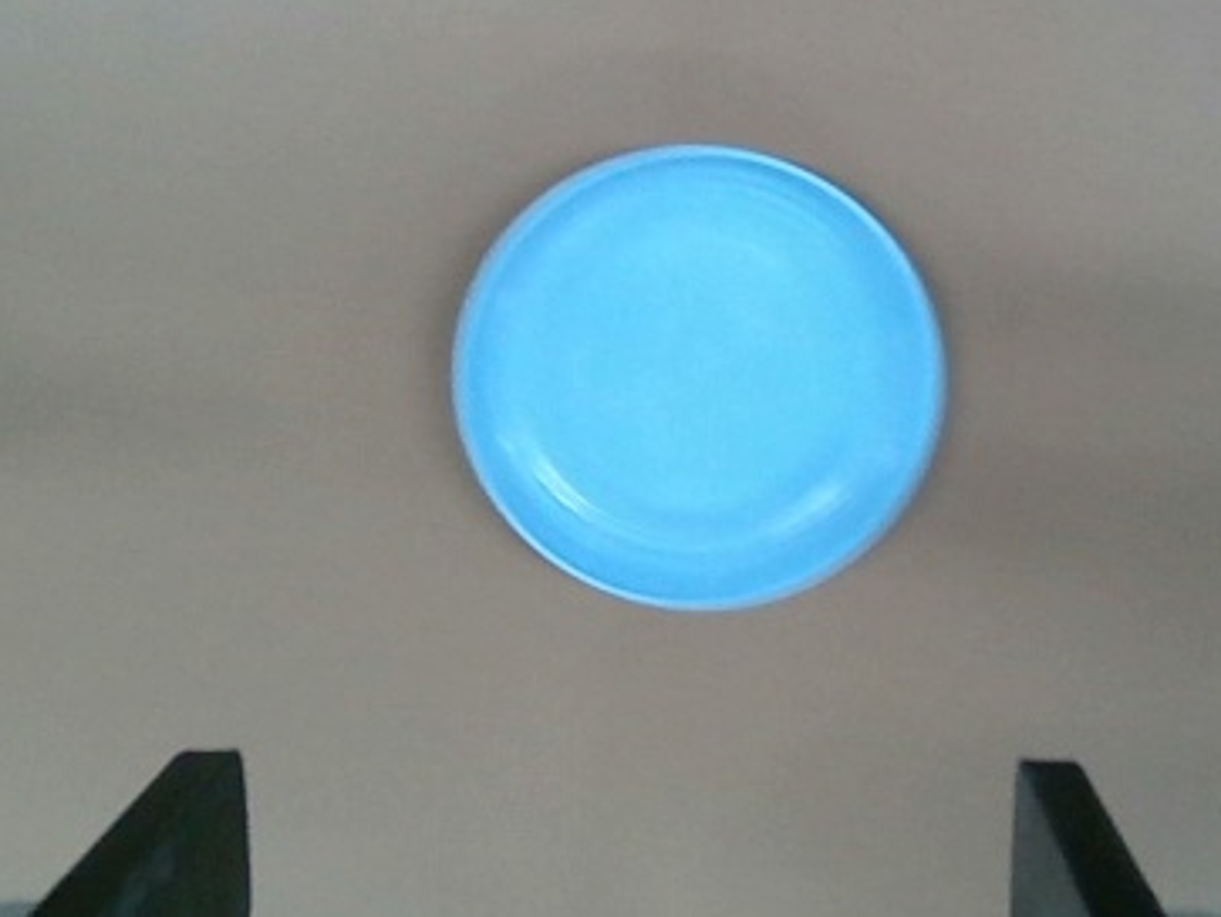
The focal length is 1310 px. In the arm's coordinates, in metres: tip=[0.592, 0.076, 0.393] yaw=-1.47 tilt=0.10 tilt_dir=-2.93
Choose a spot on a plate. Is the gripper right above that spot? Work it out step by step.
Plate: pixel (696, 355)
Where the gripper would land: (683, 254)
Error right in the image ≈ 0.005 m
Error up in the image ≈ -0.044 m
Image right, in the arm's axes = (cos(yaw), sin(yaw)) = (cos(-1.47), sin(-1.47)) = (0.101, -0.995)
Image up, in the arm's axes = (-sin(yaw), cos(yaw)) = (0.995, 0.101)
Move = error right × image right + error up × image up = 0.005 × (0.101, -0.995) + (-0.044) × (0.995, 0.101) = (-0.043, -0.009) m
Target = tip + move = (0.592, 0.076) + (-0.043, -0.009) = (0.549, 0.067) m
Length of the move = √((-0.043)² + (-0.009)²) = 0.044 m
Lined up (within 0.02 m)? 0.044 ≥ 0.02, so no
